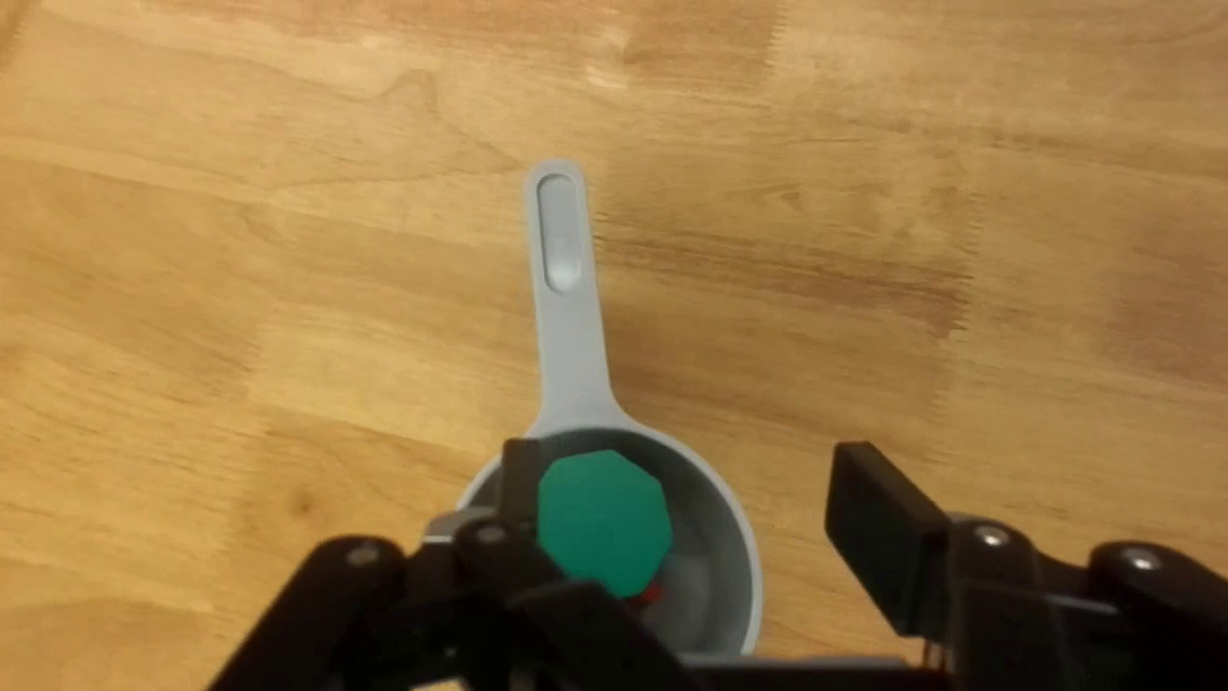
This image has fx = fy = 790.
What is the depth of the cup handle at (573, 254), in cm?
24.0
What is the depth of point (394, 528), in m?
0.276
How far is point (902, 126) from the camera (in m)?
0.294
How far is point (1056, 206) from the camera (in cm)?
28.0
